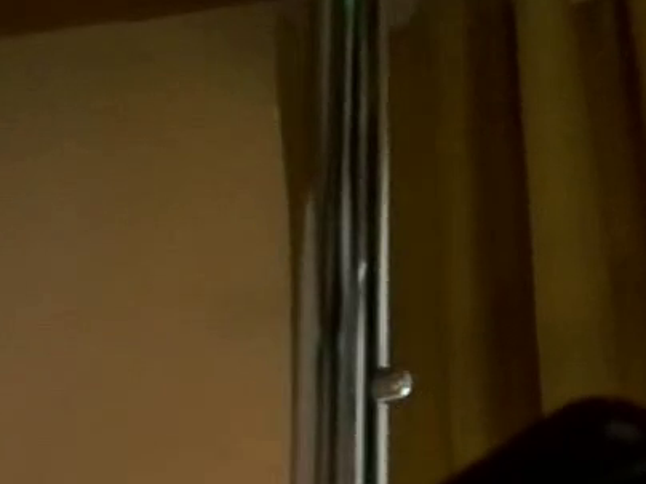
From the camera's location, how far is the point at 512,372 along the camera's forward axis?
116.5 cm

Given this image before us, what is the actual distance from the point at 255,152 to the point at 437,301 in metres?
0.314

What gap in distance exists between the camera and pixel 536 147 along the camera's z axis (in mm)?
1195

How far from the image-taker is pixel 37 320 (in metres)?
1.450

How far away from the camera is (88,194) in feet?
4.826

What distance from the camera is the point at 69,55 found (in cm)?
153.9

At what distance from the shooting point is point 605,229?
118.1cm

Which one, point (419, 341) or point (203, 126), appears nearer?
point (419, 341)

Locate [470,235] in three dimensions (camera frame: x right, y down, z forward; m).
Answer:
(0.150, -0.007, 1.200)

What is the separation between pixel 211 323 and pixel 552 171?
427 mm

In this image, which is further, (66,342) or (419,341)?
(66,342)

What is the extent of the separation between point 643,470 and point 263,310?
1.239 m

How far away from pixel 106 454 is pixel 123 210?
0.920 ft

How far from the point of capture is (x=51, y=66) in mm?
1543

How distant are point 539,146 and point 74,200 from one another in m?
0.578

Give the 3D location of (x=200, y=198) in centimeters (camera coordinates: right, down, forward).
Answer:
(-13.4, -5.0, 141.4)

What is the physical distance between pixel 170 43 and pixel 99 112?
11.7cm

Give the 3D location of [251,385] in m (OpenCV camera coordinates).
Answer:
(-0.072, 0.156, 1.325)

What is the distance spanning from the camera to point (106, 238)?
1.446m

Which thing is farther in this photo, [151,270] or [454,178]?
[151,270]

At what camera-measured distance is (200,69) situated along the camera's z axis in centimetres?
146.2
